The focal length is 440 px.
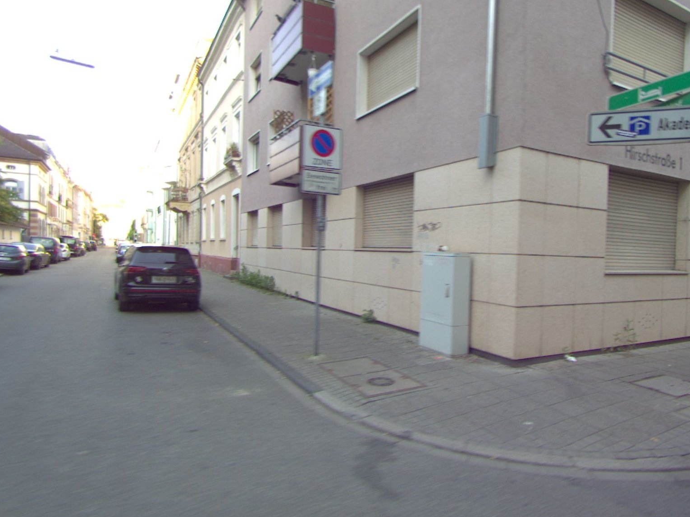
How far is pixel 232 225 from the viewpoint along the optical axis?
20.7 metres

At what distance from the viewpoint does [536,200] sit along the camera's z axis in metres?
5.74

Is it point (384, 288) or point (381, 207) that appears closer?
point (384, 288)

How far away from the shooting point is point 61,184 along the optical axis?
73271 mm

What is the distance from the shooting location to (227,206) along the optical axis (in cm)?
2132

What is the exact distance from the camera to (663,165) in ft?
23.2

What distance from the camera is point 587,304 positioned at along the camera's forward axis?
6286mm

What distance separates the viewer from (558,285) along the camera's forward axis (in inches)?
237

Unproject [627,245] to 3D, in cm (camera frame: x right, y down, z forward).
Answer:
(472, -21, 709)

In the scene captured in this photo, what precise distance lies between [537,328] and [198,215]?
26.0 meters

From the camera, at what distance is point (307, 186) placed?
6.31 metres

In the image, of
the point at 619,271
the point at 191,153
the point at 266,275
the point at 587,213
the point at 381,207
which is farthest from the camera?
the point at 191,153

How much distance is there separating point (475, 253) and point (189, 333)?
203 inches

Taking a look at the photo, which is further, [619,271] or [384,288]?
[384,288]

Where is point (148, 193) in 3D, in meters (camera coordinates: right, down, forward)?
(-31.70, -10.17, 74.65)

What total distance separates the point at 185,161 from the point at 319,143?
31.4 m

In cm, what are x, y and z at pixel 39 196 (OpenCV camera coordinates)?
(-3359, -657, 5171)

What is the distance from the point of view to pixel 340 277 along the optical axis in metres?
10.1

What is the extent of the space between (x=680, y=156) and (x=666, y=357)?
3.51 meters

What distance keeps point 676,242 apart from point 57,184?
76.1m

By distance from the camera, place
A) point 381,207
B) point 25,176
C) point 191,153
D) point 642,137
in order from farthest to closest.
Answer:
1. point 25,176
2. point 191,153
3. point 381,207
4. point 642,137

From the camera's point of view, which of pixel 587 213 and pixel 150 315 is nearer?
pixel 587 213

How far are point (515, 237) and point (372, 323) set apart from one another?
12.2ft
